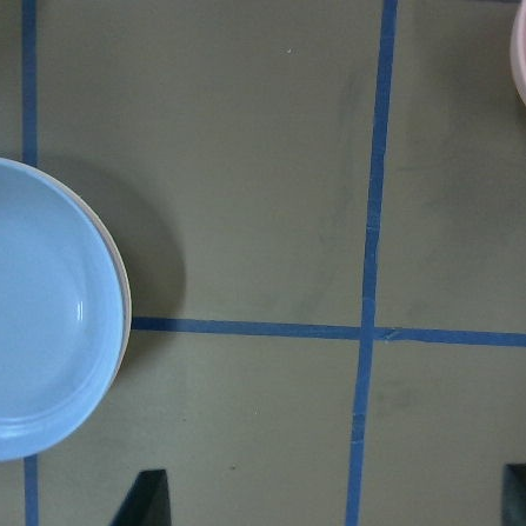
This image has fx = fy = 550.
Input: How far am I from the blue plate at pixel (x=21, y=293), measured at the fingertips in millimetres? Leave out the unit.
Output: 311
